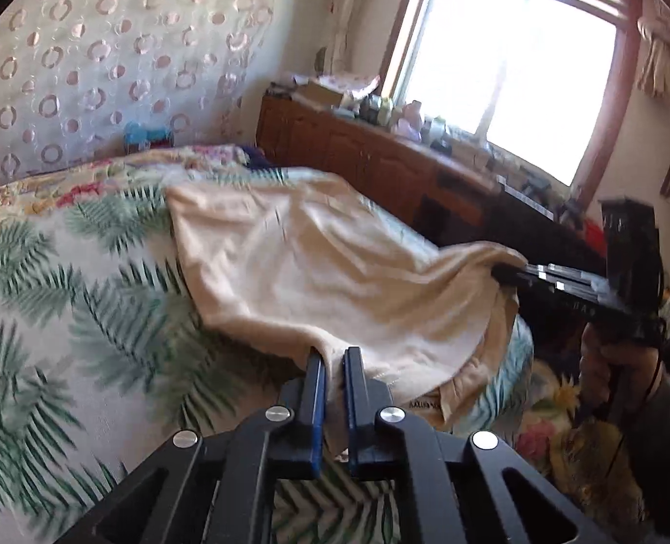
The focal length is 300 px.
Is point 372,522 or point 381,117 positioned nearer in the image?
point 372,522

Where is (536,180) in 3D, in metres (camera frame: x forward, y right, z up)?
(1.173, 0.972, 0.454)

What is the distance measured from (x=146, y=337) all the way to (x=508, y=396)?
0.32 metres

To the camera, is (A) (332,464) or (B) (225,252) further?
(B) (225,252)

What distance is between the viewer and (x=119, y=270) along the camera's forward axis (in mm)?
229

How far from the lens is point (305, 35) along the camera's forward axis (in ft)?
5.78

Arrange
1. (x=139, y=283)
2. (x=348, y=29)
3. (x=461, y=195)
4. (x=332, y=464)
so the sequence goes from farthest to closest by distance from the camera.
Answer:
(x=348, y=29)
(x=461, y=195)
(x=139, y=283)
(x=332, y=464)

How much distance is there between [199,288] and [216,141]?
79.11 inches

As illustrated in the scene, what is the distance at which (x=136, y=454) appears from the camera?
12.3 centimetres

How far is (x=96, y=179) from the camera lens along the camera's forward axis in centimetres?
81.7

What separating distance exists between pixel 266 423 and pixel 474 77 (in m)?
1.93

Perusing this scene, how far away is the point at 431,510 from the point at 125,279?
0.28 meters

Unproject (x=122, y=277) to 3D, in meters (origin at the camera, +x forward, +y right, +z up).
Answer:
(0.225, -0.193, -0.003)

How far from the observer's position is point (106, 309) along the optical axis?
19.4 cm

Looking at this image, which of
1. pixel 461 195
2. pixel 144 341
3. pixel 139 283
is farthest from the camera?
pixel 461 195

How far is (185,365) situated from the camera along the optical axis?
18.5 centimetres

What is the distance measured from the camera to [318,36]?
1.82 metres

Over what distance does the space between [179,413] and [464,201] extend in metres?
1.32

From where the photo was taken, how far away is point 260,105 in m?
1.94

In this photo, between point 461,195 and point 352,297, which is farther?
point 461,195

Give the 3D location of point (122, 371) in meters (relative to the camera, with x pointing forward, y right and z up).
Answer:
(0.161, -0.147, -0.067)

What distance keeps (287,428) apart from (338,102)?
1.82 meters

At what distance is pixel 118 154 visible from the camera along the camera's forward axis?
1415 mm
